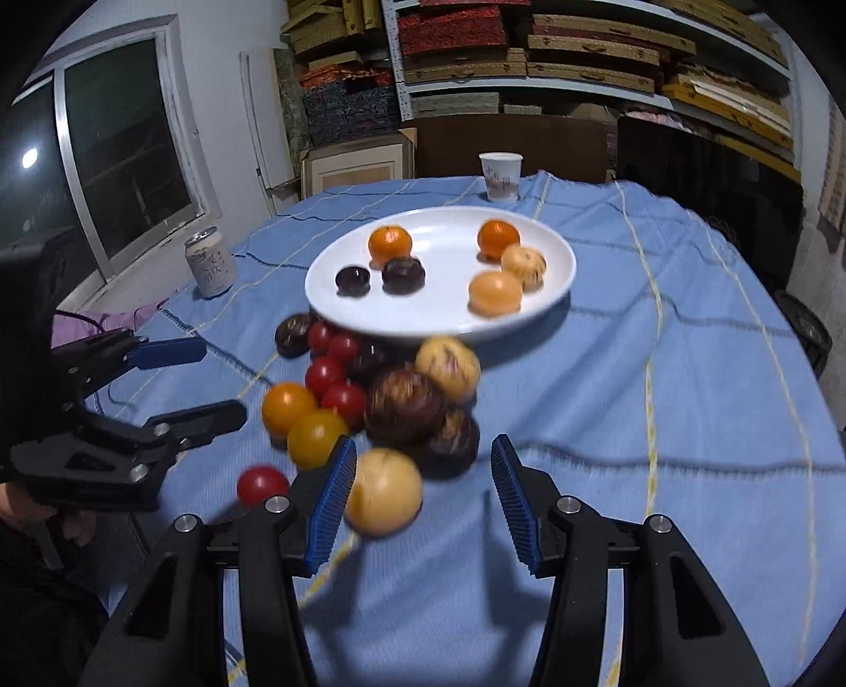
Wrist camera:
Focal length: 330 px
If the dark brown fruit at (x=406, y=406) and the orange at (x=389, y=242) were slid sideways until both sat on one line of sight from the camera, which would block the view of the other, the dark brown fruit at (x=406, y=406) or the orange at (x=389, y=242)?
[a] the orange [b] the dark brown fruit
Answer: b
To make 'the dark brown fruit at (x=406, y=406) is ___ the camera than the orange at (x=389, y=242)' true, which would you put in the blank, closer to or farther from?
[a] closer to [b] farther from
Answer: a
